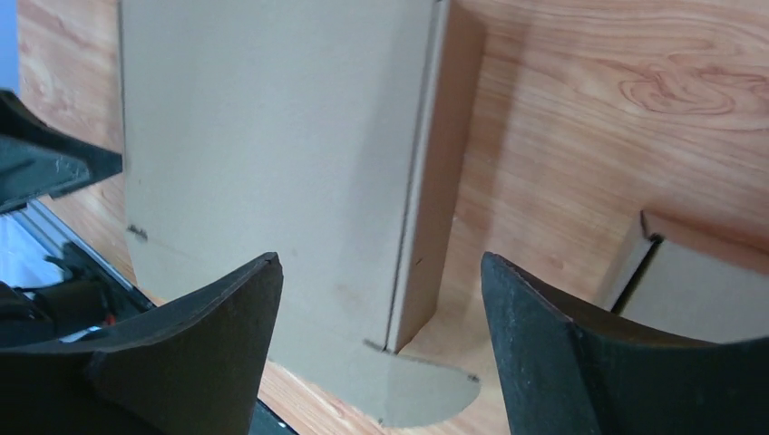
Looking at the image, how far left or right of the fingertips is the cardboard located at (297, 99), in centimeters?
Should be 4.0 cm left.
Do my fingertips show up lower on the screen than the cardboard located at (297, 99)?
Yes.
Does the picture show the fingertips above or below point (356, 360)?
In the picture, the fingertips are above point (356, 360).
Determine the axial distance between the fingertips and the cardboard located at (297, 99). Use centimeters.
I'd say 10.5 cm.
